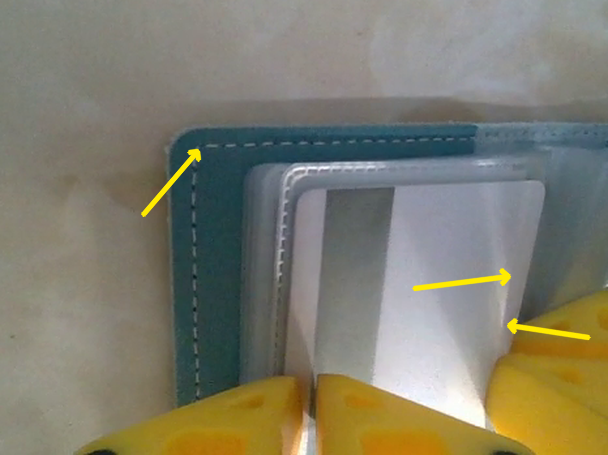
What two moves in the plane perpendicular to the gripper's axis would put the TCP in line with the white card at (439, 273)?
Right: 0.026 m, then up: 0.018 m.
